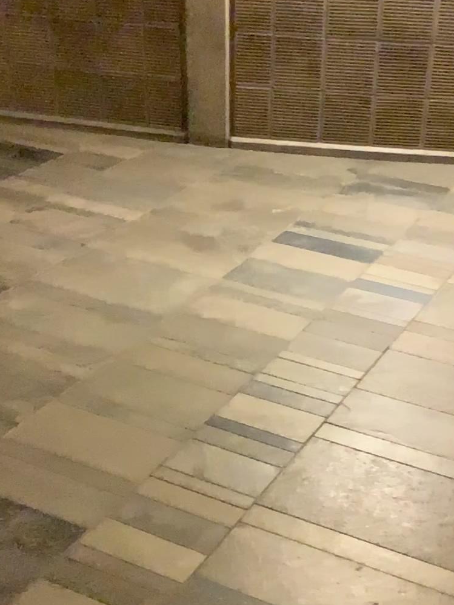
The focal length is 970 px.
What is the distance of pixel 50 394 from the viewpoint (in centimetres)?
292

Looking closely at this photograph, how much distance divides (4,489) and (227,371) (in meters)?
0.83

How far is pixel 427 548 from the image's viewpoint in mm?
2294

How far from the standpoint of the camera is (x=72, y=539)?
2338mm

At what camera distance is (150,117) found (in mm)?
5088

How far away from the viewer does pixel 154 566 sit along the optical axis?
2251 millimetres

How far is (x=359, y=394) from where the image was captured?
115 inches

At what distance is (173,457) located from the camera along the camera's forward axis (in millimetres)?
2636

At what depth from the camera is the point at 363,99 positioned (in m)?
4.82

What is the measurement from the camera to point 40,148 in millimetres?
4927

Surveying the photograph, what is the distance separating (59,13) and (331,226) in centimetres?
190

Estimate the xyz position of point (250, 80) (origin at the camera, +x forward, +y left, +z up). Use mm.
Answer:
(4889, -117, 1095)

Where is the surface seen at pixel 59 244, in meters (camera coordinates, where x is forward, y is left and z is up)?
(3.92, 0.67, 0.23)

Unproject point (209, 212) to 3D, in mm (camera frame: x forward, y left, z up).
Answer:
(4228, 75, 386)
